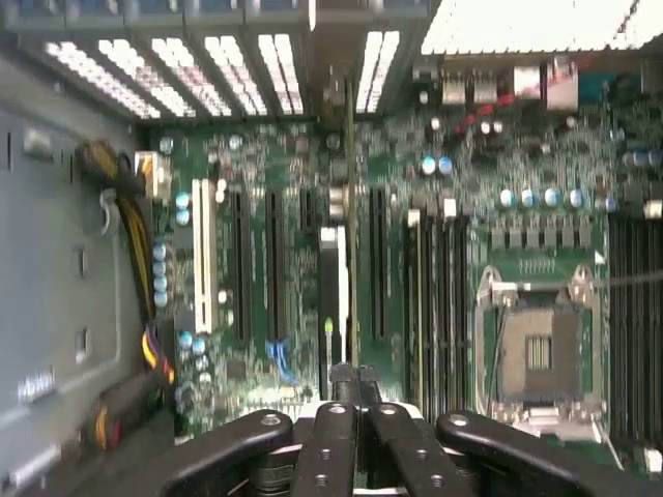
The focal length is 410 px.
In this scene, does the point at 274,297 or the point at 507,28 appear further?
the point at 274,297

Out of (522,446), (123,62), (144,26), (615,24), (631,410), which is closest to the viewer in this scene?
(522,446)

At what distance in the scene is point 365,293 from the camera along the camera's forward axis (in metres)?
0.243

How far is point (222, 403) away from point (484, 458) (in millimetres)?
186

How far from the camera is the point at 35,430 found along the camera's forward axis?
0.157m

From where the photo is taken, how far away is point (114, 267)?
0.216 metres

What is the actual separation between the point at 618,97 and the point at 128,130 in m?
0.287

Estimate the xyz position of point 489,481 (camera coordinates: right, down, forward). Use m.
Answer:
(0.038, 0.054, 0.096)

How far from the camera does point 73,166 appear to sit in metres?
0.183

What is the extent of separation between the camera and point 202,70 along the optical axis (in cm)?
17.4

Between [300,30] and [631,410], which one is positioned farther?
[631,410]

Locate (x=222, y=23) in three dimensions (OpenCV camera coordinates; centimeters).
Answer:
(-3.7, -7.9, 13.8)

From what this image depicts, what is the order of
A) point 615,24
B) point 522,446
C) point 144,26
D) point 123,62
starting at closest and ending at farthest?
point 522,446, point 144,26, point 123,62, point 615,24

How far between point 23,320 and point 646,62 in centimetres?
31.9

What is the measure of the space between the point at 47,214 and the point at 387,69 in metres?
0.157

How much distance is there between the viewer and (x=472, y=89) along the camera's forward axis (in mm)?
229

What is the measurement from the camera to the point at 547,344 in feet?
0.796

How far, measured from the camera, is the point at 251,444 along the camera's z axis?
9.3 centimetres

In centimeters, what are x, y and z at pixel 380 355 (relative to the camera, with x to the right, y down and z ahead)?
(3.0, 6.1, 24.4)

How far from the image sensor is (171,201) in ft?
0.800

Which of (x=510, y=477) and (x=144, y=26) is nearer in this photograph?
(x=510, y=477)

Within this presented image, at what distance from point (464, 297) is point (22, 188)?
0.222 metres

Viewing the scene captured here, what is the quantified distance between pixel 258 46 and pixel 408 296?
15.6cm
